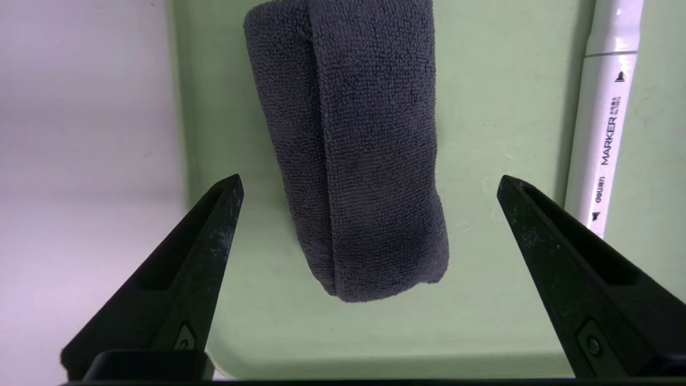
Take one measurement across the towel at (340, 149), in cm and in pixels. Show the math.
Real size ≈ 6.1 cm
Endpoints: (275, 154), (436, 143)
Size in pixels = sqrt((436 - 275)^2 + (154 - 143)^2) = 161 px
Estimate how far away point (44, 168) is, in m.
0.153
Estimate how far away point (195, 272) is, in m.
0.083
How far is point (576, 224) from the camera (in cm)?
9.1
